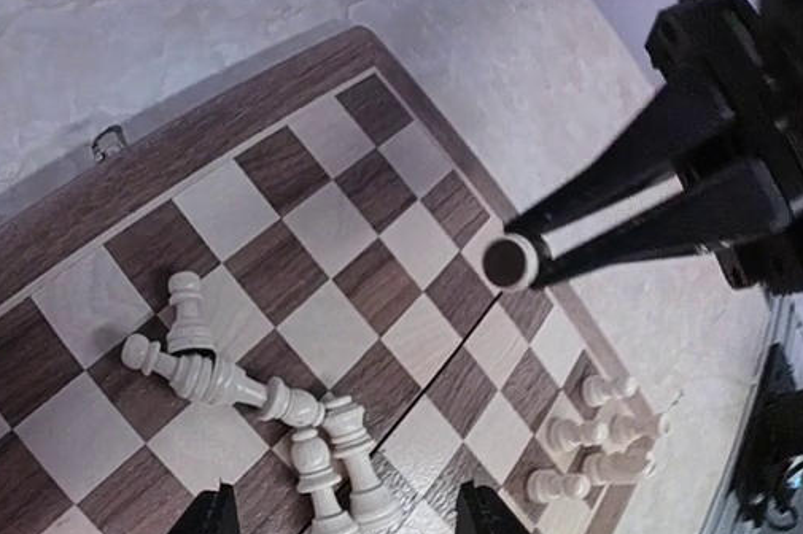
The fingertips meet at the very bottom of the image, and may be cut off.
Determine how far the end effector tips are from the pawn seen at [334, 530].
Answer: approx 8.4 cm
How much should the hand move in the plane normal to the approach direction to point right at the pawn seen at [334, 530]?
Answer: left by 0.2 cm / down by 7.2 cm
